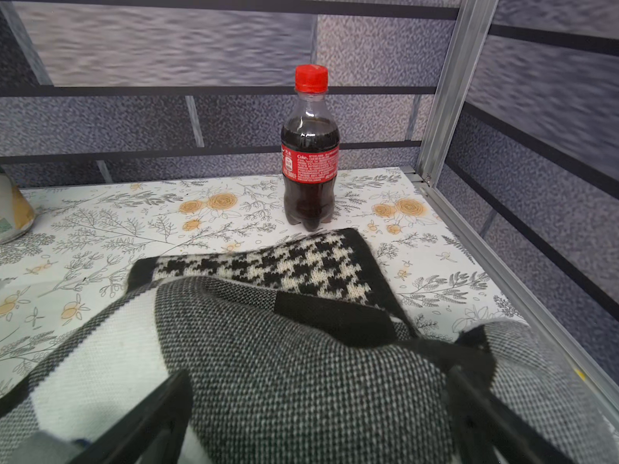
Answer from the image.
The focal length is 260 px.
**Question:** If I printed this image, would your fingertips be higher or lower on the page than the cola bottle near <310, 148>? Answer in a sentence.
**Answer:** The fingertips are lower in the image.

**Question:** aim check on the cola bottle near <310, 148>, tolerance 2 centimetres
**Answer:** No.

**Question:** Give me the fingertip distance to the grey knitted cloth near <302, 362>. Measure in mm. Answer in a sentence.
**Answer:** Right now, the grey knitted cloth near <302, 362> is 15 millimetres from the gripper tips.

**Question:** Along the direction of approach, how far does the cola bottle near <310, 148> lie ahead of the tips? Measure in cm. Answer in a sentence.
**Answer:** The approach depth from the fingertips to the cola bottle near <310, 148> is about 21.0 centimetres.

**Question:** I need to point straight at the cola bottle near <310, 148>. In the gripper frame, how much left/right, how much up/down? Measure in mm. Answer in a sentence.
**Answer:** The alignment correction needed for the cola bottle near <310, 148> in gripper coordinates is 7 millimetres to the left and 43 millimetres up.

